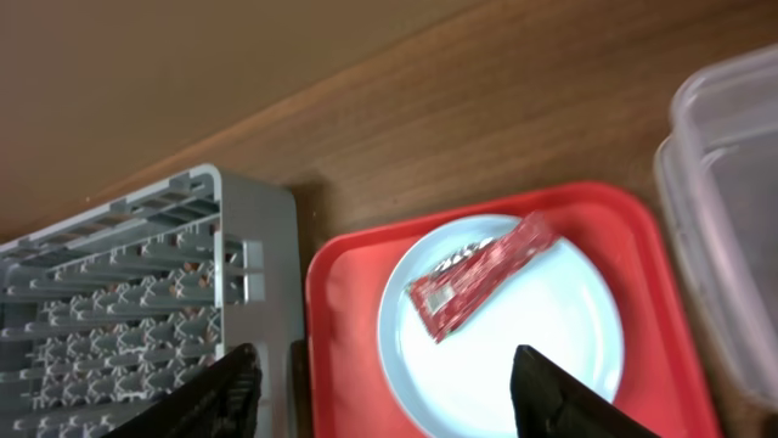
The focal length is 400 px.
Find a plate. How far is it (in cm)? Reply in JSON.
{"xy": [550, 310], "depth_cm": 30.1}
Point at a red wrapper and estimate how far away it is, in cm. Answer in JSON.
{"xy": [450, 292], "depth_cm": 32.1}
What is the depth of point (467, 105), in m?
0.373
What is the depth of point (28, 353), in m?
0.542
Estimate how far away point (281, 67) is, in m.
0.430
